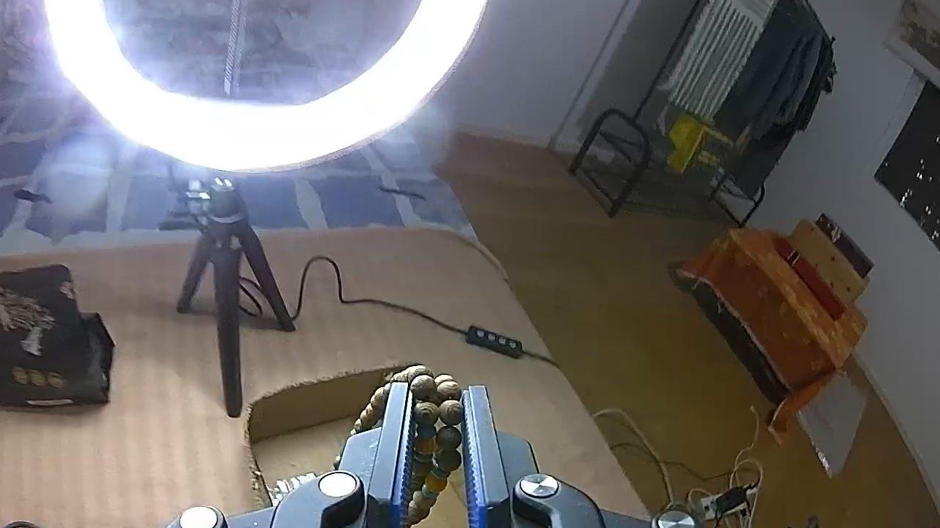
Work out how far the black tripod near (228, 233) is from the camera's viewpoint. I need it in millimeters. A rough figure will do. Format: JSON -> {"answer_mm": 303}
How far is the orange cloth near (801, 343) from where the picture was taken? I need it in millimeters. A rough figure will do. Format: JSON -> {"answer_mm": 1111}
